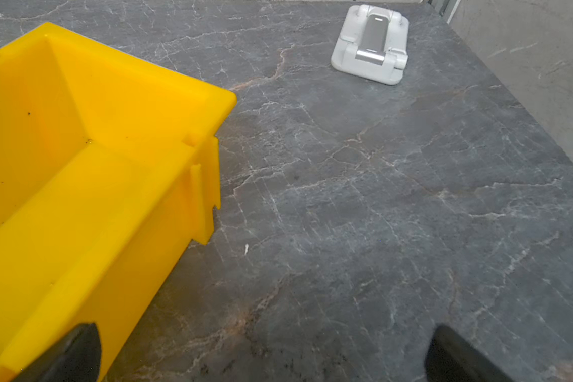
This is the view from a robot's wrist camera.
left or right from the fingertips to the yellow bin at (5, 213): left
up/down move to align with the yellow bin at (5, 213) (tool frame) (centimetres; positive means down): 3.0
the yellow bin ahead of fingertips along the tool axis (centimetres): 9.2
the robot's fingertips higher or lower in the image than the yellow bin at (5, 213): lower
